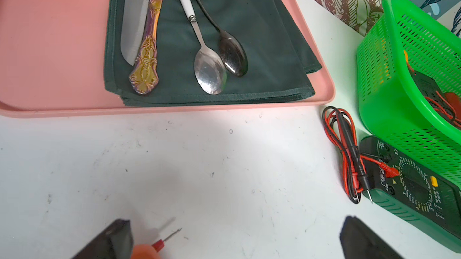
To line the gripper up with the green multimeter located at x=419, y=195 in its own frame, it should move 0.23 m right and 0.13 m down.
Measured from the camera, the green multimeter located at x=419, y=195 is 0.28 m away.
